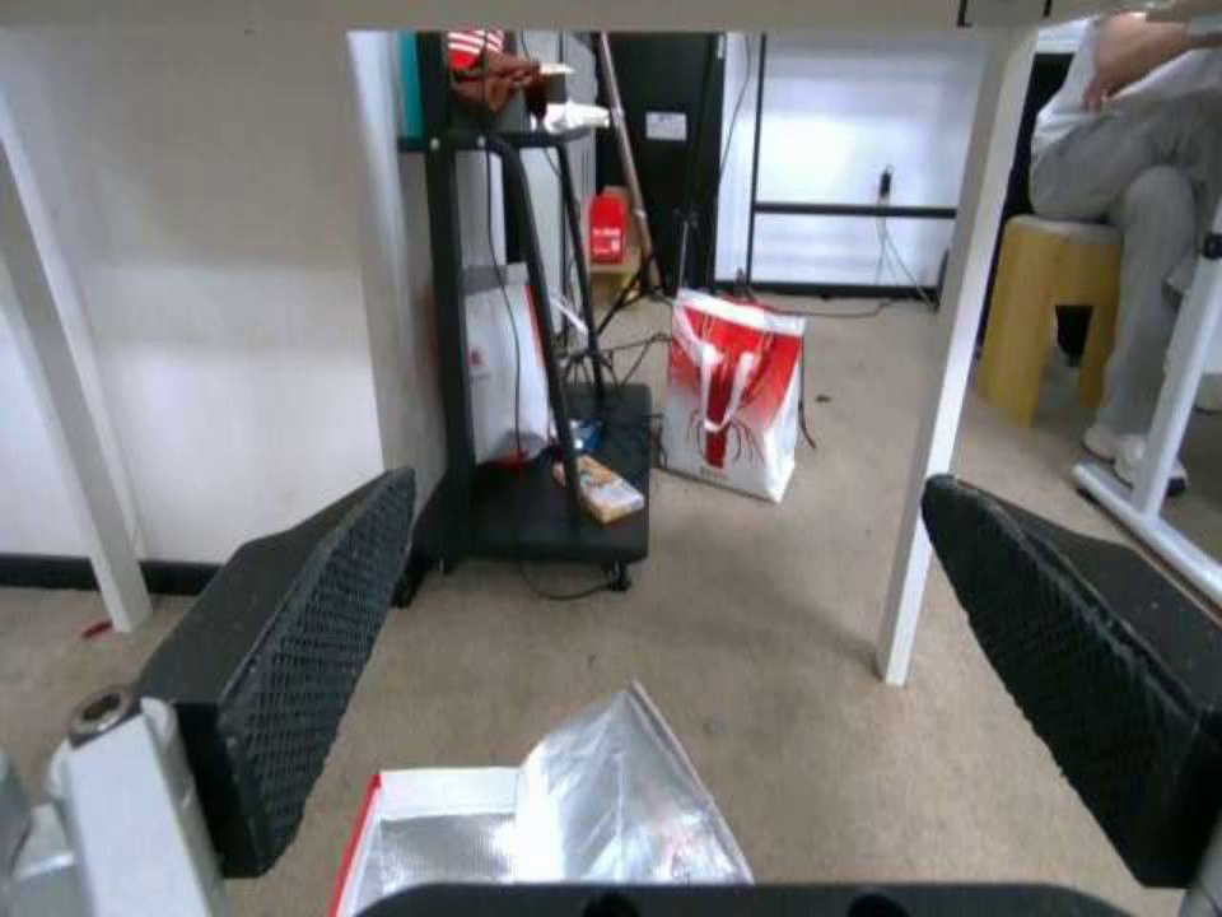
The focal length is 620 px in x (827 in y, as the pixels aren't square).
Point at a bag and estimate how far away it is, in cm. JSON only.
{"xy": [736, 352], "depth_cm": 127.9}
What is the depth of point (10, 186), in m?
0.779
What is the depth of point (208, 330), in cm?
91.0
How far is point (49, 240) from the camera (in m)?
0.869
